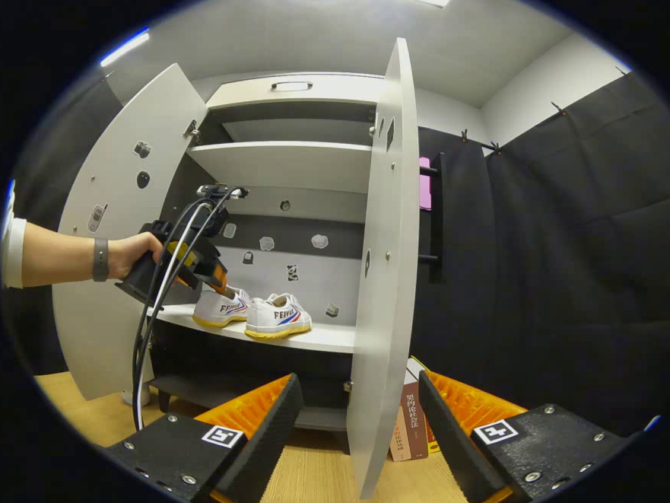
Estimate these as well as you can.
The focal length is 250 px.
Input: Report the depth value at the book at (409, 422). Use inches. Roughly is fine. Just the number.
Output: 13
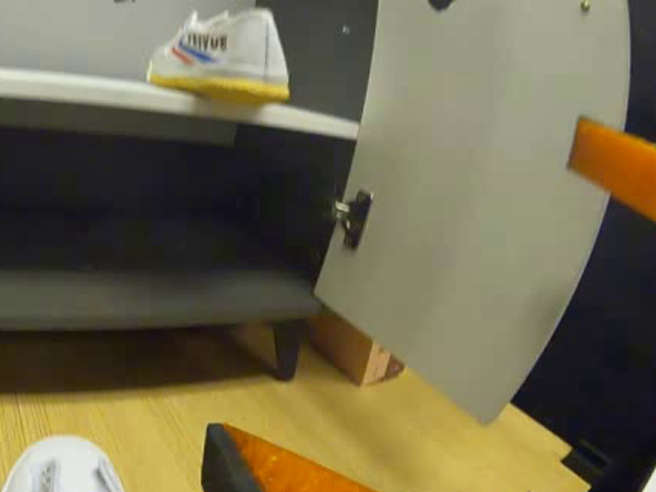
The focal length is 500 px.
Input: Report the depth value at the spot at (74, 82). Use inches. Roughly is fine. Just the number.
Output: 12
